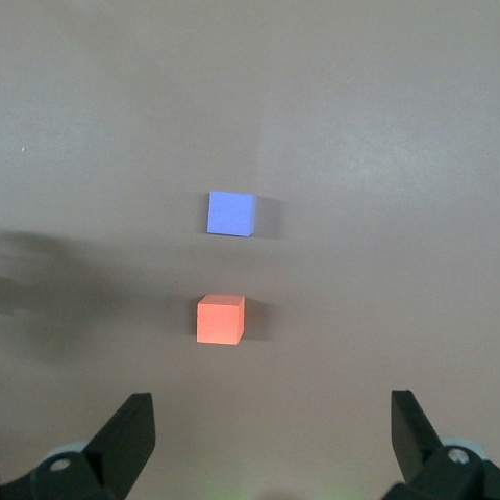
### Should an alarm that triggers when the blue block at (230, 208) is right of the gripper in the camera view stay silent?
Yes

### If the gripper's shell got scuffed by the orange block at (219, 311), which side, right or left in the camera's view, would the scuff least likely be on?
Right

